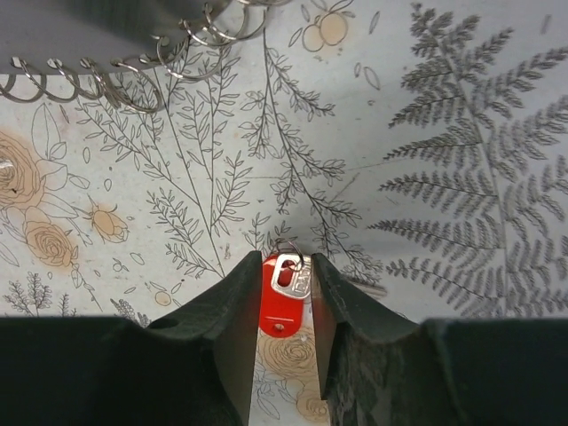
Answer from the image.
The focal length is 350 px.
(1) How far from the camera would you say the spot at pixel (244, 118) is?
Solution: 5.4 inches
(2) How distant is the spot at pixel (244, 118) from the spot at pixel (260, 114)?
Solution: 0.3 inches
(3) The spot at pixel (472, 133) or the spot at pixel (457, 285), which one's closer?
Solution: The spot at pixel (472, 133)
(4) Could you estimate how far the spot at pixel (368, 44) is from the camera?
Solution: 4.8 inches
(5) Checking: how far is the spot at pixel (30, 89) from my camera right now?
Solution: 5.8 inches
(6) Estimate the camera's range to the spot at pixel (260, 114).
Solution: 5.4 inches
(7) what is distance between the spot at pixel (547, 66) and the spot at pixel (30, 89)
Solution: 7.8 inches
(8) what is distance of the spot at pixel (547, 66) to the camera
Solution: 4.6 inches
